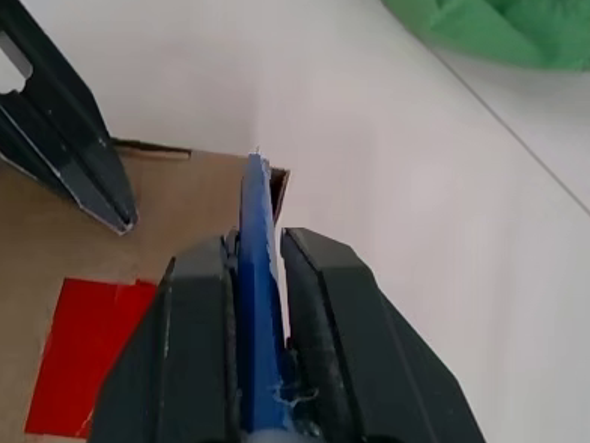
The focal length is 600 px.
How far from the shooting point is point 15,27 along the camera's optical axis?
0.157 meters

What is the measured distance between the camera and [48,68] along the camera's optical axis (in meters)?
0.163

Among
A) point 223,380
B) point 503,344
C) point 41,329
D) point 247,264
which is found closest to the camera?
point 223,380

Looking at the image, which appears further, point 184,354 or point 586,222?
point 586,222

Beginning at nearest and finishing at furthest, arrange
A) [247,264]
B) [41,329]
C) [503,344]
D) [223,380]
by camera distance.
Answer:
[223,380] → [247,264] → [41,329] → [503,344]

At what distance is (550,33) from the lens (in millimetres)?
316

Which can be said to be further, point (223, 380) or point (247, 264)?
point (247, 264)

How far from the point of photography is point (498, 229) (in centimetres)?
29.0

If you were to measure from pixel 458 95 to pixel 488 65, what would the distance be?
1.18 inches

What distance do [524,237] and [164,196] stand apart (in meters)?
0.181

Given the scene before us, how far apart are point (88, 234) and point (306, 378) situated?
0.127 meters

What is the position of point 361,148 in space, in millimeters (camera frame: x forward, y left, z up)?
(293, -32, 36)

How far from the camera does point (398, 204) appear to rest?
0.283 m

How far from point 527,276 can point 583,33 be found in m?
0.133

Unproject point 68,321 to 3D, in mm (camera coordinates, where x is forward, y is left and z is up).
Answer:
(166, 65, -29)

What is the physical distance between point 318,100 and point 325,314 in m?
0.240

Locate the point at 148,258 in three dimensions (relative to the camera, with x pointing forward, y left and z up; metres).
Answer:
(0.178, 0.045, -0.011)

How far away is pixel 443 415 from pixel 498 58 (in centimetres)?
28.8

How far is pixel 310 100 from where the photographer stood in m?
0.299

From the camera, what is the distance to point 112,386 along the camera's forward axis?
0.064 metres

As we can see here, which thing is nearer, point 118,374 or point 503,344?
point 118,374

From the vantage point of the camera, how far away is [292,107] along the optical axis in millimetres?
295

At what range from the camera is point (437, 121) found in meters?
0.309
